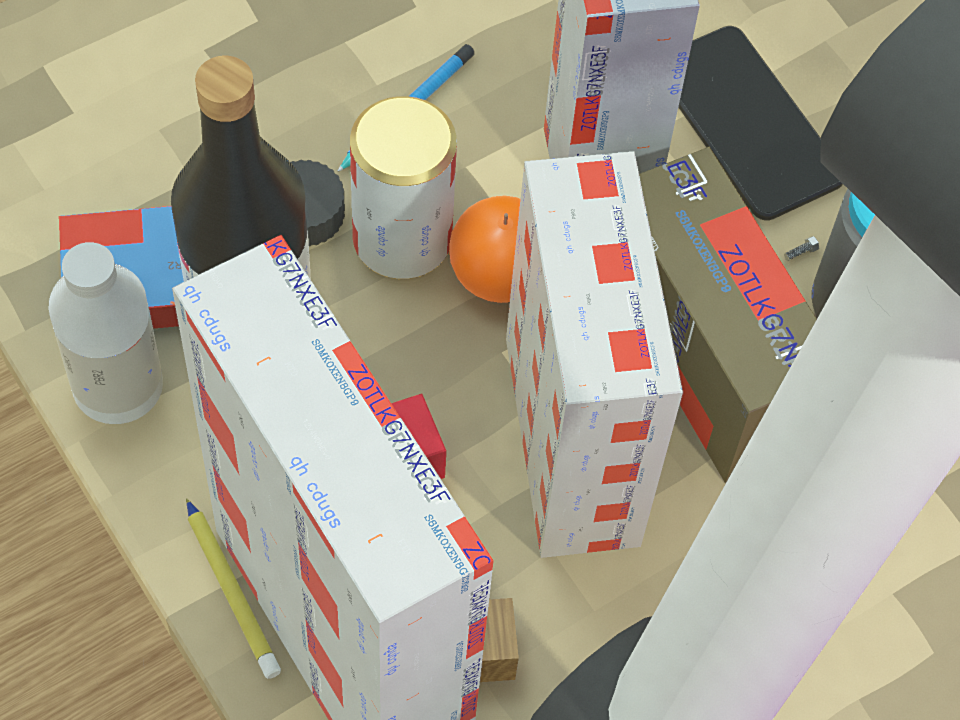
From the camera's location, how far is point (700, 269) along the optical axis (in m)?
1.280

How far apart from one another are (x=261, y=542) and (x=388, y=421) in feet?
0.612

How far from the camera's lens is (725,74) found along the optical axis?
1463 millimetres

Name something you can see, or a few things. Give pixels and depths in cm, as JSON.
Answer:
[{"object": "pen", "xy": [233, 592], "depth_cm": 126.7}]

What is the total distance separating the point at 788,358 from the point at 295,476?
0.387 meters

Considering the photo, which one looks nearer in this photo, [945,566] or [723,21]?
[945,566]

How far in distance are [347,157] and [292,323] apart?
41.5 centimetres

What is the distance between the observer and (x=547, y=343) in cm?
116.0

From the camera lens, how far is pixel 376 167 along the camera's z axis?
1.281m

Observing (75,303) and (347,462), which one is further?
(75,303)

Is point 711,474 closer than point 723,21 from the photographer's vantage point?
Yes

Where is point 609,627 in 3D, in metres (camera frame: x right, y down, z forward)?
(0.079, 0.163, 1.276)

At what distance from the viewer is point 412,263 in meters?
1.364

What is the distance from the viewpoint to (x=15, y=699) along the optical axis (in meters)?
1.864

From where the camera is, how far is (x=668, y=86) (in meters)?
1.300

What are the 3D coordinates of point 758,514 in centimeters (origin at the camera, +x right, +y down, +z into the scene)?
(11.5, 6.4, 86.5)

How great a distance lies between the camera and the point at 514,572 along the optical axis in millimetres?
1291

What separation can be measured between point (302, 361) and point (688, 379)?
371 mm
